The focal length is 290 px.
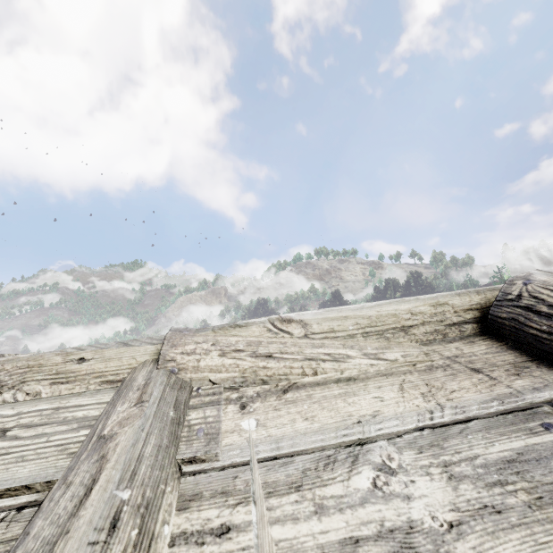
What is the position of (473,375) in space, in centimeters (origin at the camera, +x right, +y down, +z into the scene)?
(88, 45, 128)

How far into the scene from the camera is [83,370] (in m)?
1.49

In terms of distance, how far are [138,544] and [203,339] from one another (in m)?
0.85

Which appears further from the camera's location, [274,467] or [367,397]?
[367,397]

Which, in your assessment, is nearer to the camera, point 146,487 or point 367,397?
point 146,487

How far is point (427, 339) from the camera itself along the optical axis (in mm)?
1614

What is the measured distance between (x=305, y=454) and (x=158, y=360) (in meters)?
0.83

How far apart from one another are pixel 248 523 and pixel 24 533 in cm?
60

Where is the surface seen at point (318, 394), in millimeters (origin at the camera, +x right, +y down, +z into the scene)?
(189, 535, 1272)

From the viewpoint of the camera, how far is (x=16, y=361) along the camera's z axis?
1493 mm

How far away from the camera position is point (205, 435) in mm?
1069

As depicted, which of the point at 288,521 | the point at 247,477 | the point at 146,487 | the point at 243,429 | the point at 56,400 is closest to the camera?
the point at 288,521

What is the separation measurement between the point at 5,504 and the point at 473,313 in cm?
224

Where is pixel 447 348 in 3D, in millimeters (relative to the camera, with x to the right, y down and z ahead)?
(910, 394, 1514)

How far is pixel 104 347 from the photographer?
1.54 meters

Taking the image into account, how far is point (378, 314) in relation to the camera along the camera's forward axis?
1.64 metres

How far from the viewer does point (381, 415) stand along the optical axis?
1105 millimetres

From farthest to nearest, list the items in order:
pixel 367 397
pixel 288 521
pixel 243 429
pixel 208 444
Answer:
pixel 367 397 → pixel 243 429 → pixel 208 444 → pixel 288 521

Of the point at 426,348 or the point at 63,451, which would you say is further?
the point at 426,348

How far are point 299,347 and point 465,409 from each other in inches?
28.9

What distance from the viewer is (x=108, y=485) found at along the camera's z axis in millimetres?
803

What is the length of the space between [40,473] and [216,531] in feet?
2.22

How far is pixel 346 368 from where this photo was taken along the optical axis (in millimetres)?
1430
